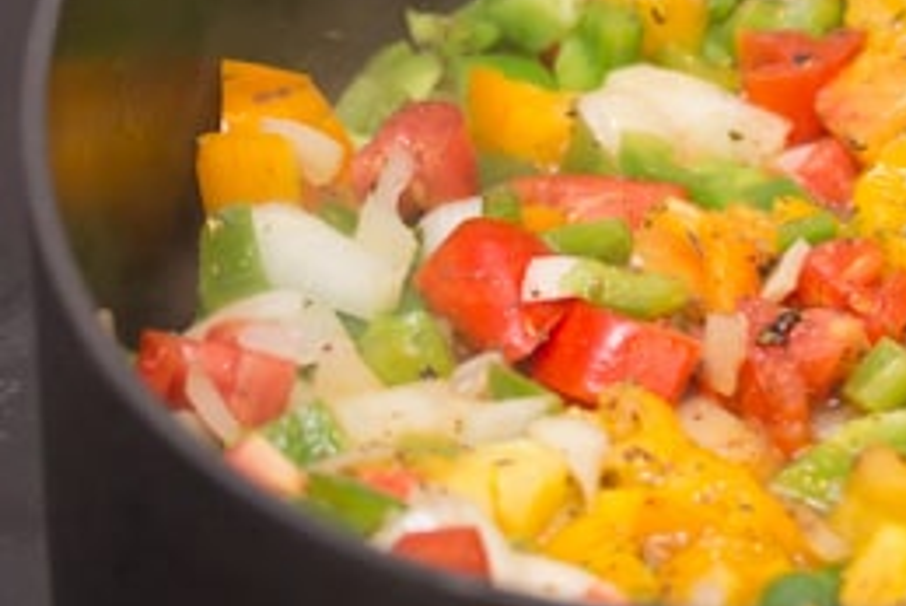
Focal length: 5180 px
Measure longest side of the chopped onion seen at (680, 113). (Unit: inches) About 1.3 in
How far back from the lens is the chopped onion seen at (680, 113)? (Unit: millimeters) About 830 mm
